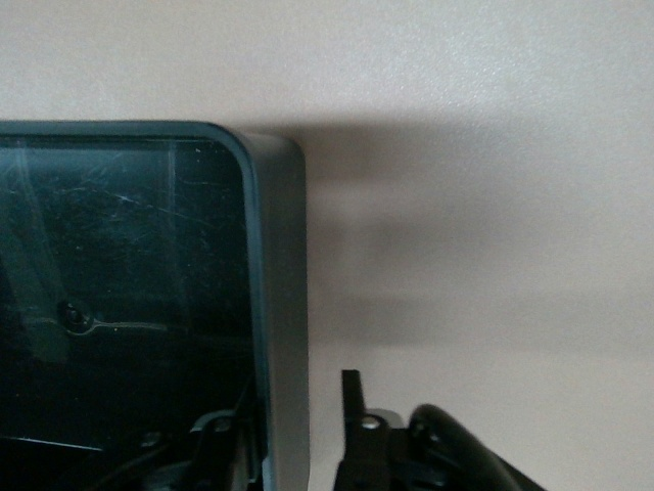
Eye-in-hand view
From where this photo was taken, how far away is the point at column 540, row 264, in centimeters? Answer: 20.0 centimeters
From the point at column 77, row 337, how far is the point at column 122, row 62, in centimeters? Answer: 16.7 centimeters
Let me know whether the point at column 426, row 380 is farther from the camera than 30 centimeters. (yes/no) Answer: No
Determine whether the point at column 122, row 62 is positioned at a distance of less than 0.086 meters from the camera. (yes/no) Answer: No
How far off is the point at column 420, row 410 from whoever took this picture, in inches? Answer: 4.9 inches
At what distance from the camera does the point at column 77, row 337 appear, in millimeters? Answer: 247 millimeters
